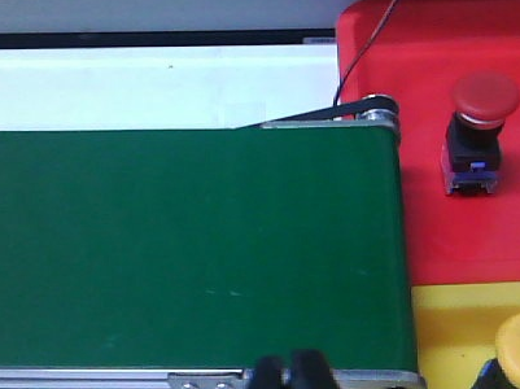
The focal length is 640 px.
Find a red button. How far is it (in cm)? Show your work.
Location: (485, 96)
Edges: (453, 96), (519, 96)
Span in pixels = 519 - 453 = 66 px
True span ~ 3.6 cm
Depth = focal length * true span / span in pixels = 640 * 3.6 / 66 = 34.9 cm
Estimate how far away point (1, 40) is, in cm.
54.1
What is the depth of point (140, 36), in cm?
53.5
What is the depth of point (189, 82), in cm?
50.0
